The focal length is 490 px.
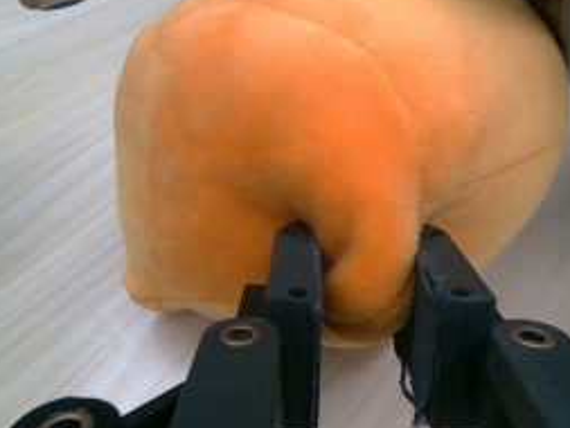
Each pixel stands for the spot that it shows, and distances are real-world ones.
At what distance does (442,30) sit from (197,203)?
2.62 inches

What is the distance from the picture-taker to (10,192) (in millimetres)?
222

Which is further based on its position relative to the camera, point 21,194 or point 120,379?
point 21,194

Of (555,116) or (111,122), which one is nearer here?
(555,116)

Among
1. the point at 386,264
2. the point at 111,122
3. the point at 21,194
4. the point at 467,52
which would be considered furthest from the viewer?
the point at 111,122

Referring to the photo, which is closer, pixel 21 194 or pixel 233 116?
pixel 233 116

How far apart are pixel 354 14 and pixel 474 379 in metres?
0.066

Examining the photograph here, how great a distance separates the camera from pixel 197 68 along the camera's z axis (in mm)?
90

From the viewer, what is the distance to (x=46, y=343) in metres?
0.173

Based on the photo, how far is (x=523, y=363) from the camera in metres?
0.061

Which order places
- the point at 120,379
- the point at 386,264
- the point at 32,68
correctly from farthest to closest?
the point at 32,68
the point at 120,379
the point at 386,264

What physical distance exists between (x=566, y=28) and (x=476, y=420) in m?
0.091

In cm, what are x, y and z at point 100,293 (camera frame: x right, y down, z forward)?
(-6.8, 3.0, 18.4)

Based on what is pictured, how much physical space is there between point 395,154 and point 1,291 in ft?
0.547

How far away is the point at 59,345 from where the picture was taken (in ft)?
0.564

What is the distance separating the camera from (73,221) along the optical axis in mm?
208

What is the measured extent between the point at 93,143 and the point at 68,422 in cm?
20.0

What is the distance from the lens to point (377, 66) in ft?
0.283

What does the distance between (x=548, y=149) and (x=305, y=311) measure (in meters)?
0.067

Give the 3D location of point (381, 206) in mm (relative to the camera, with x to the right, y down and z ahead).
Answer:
(17, -1, 84)

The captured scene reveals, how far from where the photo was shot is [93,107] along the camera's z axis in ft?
0.849

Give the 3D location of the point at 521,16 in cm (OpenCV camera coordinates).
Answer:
(5.2, -4.3, 10.6)

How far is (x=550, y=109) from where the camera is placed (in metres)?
0.102
